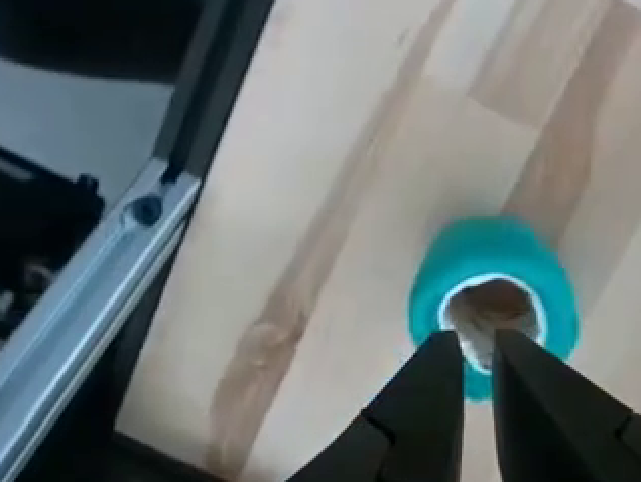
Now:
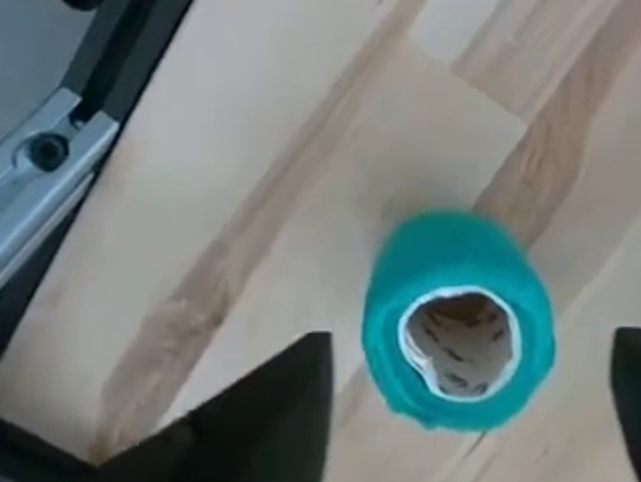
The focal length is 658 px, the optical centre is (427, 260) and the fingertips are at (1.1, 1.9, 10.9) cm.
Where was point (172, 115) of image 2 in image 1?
[241, 167]
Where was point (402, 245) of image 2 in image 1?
[442, 250]
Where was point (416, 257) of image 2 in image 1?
[447, 257]
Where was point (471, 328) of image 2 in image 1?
[514, 318]
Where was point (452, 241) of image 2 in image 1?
[479, 240]
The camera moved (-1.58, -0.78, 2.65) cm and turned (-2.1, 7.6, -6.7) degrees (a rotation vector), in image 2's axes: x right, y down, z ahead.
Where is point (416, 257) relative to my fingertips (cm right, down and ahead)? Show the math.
In image 1: (447, 257)
Lens distortion: small
With the camera's turn undone = (447, 257) rotated by (2.1, -7.6, 6.7) degrees = (361, 230)
Disparity in x = 361 − 416 = -55 px
Pixels from centre = 361 − 427 = -66 px
Depth = (focal length × move right − pixels from centre × move ahead) ÷ disparity = (658 × (-1.58) − (-66) × 2.65) ÷ (-55) = (-1039.64 − (-174.9)) ÷ (-55) = -864.74 ÷ (-55) = 15.7 cm
Right of the camera = (x − centre x) × depth ÷ focal length = (416 − 427) × 15.7 ÷ 658 = -0.3 cm
Down from the camera = (y − centre y) × depth ÷ focal length = (257 − 260) × 15.7 ÷ 658 = -0.1 cm
From the fingertips = (right, down, depth) − fingertips = (-0.3, -0.1, 15.7) − (1.1, 1.9, 10.9) = (-1.4, -2.0, 4.8) cm
Between the fingers? no
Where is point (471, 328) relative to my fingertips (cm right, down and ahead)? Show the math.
In image 1: (514, 318)
Lens distortion: small
With the camera's turn undone = (514, 318) rotated by (2.1, -7.6, 6.7) degrees = (420, 298)
Disparity in x = 420 − 471 = -51 px
Pixels from centre = 420 − 427 = -7 px
Depth = (focal length × move right − pixels from centre × move ahead) ÷ disparity = (658 × (-1.58) − (-7) × 2.65) ÷ (-51) = (-1039.64 − (-18.55)) ÷ (-51) = -1021.09 ÷ (-51) = 20.0 cm
Right of the camera = (x − centre x) × depth ÷ focal length = (471 − 427) × 20.0 ÷ 658 = 1.3 cm
Down from the camera = (y − centre y) × depth ÷ focal length = (328 − 260) × 20.0 ÷ 658 = 2.1 cm
From the fingertips = (right, down, depth) − fingertips = (1.3, 2.1, 20.0) − (1.1, 1.9, 10.9) = (0.2, 0.2, 9.1) cm
Between the fingers? no
